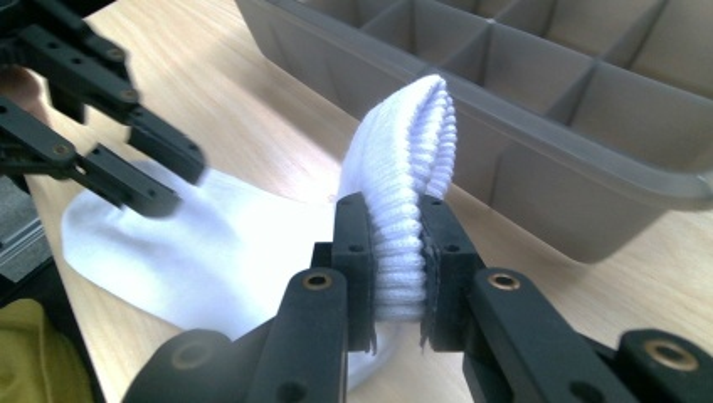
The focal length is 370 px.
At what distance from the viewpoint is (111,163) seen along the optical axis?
0.491 ft

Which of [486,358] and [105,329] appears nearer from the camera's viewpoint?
[486,358]

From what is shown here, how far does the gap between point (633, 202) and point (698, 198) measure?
2.1 cm

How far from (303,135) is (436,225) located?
178mm

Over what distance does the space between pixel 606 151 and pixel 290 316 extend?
4.16 inches

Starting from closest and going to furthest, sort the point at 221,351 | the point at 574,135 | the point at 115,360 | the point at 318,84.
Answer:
the point at 221,351 → the point at 574,135 → the point at 115,360 → the point at 318,84

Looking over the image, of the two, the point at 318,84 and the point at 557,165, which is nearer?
the point at 557,165

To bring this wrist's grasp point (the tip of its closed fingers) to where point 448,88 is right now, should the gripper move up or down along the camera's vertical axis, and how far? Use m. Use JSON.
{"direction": "up", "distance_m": 0.049}

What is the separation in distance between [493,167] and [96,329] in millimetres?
225

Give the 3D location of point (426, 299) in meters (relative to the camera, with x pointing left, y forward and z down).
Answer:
(-0.016, 0.082, 0.022)

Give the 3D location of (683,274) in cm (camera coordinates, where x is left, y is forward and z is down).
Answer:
(-14.5, 16.0, 3.3)

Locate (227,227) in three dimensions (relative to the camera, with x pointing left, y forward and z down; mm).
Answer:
(76, 217, 16)

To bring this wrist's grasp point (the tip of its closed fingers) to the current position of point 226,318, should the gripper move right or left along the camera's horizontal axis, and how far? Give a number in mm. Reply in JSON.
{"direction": "left", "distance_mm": 76}

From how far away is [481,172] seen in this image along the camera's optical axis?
172mm

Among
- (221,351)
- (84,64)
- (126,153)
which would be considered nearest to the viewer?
(221,351)

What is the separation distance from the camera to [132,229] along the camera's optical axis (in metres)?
0.23

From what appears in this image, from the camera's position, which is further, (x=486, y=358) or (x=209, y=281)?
(x=209, y=281)

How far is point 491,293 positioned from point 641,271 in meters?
0.14

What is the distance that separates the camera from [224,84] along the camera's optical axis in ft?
0.96

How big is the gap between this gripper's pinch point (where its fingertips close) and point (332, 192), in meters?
0.11

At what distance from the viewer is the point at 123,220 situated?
0.24 metres

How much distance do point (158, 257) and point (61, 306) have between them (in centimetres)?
18.9

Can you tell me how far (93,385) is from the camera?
9.78 inches

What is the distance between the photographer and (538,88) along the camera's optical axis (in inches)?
8.03

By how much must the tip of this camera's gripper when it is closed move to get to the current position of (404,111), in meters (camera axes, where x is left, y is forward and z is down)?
(-0.005, -0.011, -0.031)

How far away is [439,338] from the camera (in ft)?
0.26

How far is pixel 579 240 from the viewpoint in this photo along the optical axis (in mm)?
155
